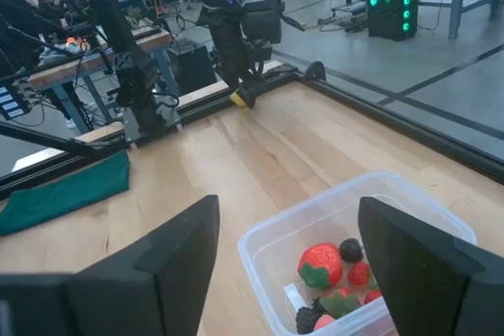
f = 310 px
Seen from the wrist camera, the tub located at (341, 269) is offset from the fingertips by 7 centimeters right.
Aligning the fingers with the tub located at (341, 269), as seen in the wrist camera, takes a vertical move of 15 centimeters down.
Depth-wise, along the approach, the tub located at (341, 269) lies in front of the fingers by 15 centimeters.
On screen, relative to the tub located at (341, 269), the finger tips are higher.
